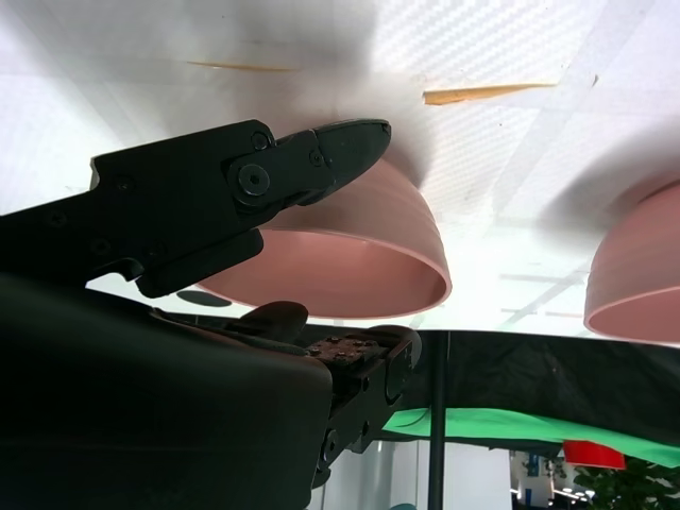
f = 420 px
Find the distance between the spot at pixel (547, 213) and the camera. Around 0.236 m
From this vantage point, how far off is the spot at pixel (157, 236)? Around 0.078 m
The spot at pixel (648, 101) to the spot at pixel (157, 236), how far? Around 0.173 m
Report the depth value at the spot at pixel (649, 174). Around 0.194 m
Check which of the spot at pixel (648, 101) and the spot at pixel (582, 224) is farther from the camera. The spot at pixel (582, 224)
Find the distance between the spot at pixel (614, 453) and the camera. Around 0.797 m
